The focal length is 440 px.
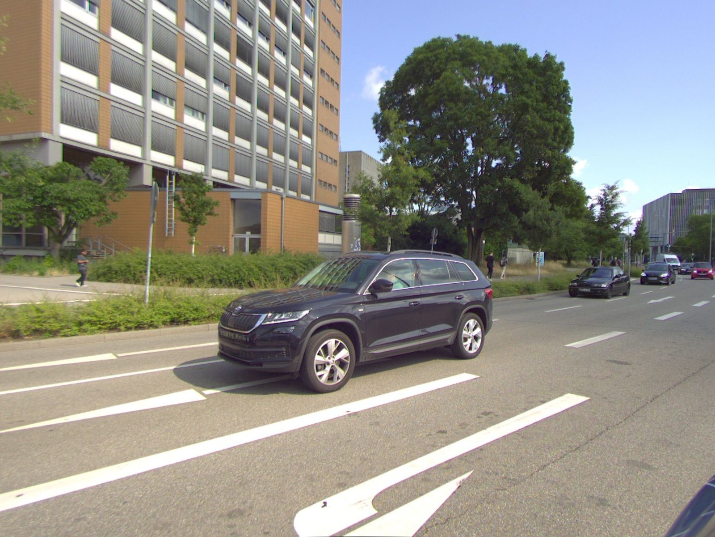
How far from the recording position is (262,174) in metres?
47.4

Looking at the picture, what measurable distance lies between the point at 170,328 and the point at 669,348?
9.45 m

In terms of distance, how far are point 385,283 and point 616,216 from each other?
1167 inches

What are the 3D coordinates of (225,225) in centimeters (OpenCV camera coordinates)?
(-802, -250, 2717)

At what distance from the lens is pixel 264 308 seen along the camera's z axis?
4.89m

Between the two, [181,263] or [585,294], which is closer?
[181,263]

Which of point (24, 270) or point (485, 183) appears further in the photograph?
point (485, 183)

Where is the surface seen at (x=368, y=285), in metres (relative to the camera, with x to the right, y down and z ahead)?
(0.13, 0.21, 5.58)

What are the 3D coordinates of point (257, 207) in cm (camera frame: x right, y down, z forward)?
(-683, -401, 3033)

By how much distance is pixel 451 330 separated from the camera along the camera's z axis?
665 cm

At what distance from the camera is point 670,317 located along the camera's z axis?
475 inches

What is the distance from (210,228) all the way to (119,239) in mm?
6653

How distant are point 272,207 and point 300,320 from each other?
22900 mm

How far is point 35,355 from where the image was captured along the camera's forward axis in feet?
23.6

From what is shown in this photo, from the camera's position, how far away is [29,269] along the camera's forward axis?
75.1 ft

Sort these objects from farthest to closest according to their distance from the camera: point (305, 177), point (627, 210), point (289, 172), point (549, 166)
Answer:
point (305, 177)
point (289, 172)
point (549, 166)
point (627, 210)

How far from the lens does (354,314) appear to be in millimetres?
5390

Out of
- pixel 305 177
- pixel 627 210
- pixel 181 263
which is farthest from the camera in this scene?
pixel 305 177

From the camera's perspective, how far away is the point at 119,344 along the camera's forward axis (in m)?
8.05

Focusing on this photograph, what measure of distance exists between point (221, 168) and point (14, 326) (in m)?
35.2

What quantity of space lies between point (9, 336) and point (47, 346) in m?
0.78

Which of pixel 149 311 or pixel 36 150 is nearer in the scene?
pixel 149 311

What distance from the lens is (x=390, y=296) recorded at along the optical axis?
231 inches
